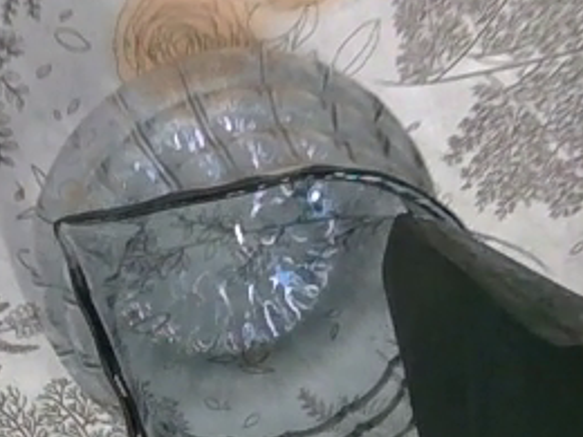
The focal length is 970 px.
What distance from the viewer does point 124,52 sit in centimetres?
26.1

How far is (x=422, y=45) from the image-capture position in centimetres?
28.1

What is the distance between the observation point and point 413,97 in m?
0.284

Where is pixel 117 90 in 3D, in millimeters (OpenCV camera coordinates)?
(-48, -35, 260)

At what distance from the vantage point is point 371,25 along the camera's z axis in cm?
27.6

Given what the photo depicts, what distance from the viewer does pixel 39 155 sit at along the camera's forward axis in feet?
0.856

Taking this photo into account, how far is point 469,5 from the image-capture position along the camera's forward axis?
0.282 metres

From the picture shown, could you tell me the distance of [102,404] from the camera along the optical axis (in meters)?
0.282

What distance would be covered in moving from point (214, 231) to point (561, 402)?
178mm

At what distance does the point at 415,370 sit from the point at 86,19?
0.501 feet

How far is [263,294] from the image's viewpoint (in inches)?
10.95

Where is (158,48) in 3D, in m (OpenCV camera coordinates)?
(-0.037, -0.047, 0.262)

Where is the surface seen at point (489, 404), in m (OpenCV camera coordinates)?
(0.022, 0.021, 0.116)

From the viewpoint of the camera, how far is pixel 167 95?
0.256 m
